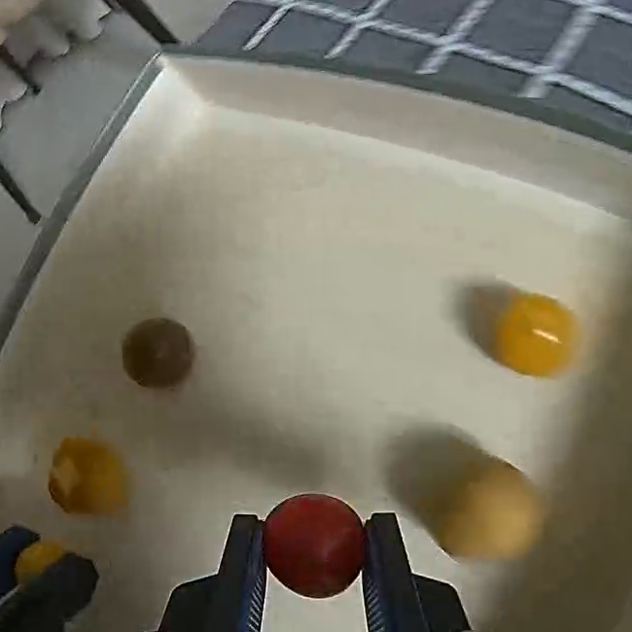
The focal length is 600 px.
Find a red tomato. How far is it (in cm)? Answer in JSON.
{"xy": [311, 538], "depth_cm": 11.3}
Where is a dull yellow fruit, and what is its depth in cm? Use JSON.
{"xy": [495, 516], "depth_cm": 12.9}
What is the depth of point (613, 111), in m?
0.16
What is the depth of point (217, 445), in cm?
18.1
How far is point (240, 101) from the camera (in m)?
0.21
